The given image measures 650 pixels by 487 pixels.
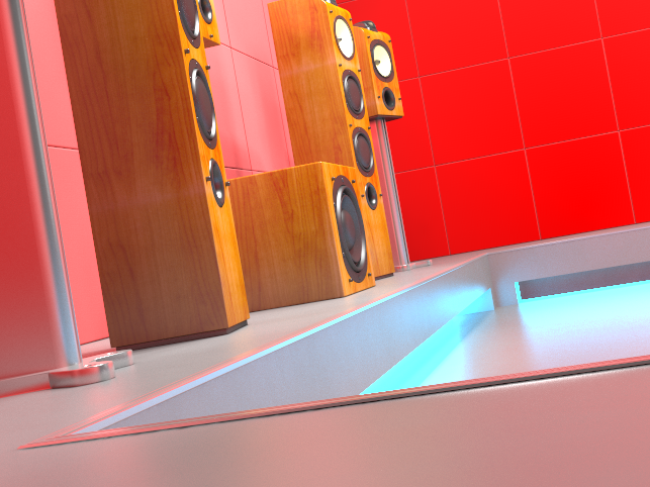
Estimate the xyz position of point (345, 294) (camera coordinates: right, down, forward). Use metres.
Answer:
(0.05, 0.13, 2.34)

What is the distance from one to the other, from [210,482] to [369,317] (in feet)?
4.36

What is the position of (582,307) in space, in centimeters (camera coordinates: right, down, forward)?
(99, 25, 338)

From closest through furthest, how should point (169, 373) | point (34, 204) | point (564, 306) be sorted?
point (169, 373) < point (34, 204) < point (564, 306)

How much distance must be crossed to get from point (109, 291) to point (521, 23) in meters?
3.57

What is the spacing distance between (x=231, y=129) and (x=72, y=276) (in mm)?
1330

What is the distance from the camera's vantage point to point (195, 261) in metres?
1.72

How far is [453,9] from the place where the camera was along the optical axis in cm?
484

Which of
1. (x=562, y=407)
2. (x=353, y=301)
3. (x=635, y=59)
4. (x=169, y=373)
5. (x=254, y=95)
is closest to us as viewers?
(x=562, y=407)

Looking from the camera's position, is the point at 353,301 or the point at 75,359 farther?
the point at 353,301

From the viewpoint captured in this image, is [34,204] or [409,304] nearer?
[34,204]

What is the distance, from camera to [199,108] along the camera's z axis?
1776mm

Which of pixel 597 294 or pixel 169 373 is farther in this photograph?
pixel 597 294

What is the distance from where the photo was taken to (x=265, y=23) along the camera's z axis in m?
4.09

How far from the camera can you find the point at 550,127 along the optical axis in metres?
4.71

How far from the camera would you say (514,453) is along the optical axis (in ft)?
1.49

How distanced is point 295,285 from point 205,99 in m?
0.71

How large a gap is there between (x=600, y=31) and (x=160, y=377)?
13.3 feet

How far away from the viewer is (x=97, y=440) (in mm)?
745

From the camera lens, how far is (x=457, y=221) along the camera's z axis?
487cm

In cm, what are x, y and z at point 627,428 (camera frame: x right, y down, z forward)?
(16, 10, 46)

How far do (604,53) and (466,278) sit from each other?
2002 millimetres

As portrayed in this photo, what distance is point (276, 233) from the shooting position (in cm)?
238
